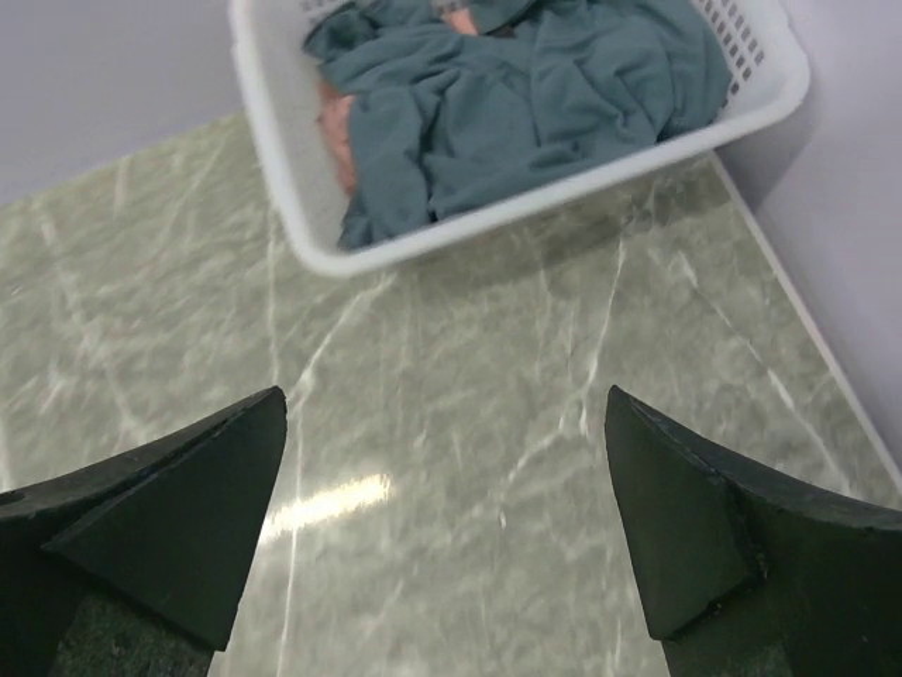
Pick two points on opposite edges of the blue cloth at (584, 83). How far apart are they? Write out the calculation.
Physical size ≈ 27.4 cm
Opposite edges: (350, 126), (723, 59)
Apparent size = √((723 - 350)² + (126 - 59)²) = 379 px
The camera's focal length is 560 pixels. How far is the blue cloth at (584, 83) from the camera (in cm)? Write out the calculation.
Distance = focal length · physical size / apparent size = 560 · 27.4 / 379 = 40.5 cm
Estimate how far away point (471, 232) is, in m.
0.341
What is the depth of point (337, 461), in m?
0.420
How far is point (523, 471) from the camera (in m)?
0.403
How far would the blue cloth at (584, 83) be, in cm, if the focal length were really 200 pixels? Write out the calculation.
Distance = focal length · physical size / apparent size = 200 · 27.4 / 379 = 14.5 cm
